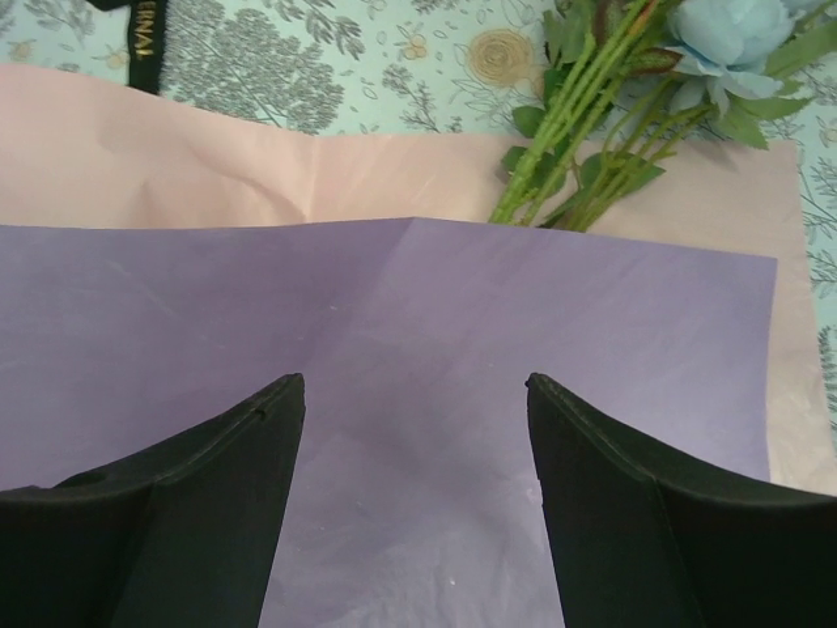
Prompt: How far does the hand have to reach forward to get level with the bouquet? Roughly is fine.
Response: 16 centimeters

Prompt: In this wrist-cam shot, is the bouquet right of the fingers?
Response: yes

Prompt: How far does the hand need to go straight ahead to be even with the pink paper near column 97, row 153? Roughly is fine.
Response: 14 centimeters

Prompt: How far would the fingers have to move in a straight line to touch the black ribbon? Roughly is fine.
Response: 33 centimeters

Prompt: How far does the purple paper near column 420, row 522 sit from the gripper fingertips? Roughly is fine.
Response: 14 centimeters

Prompt: Compared with the jaws, is the pink paper near column 97, row 153 on the left or the right?
Response: left

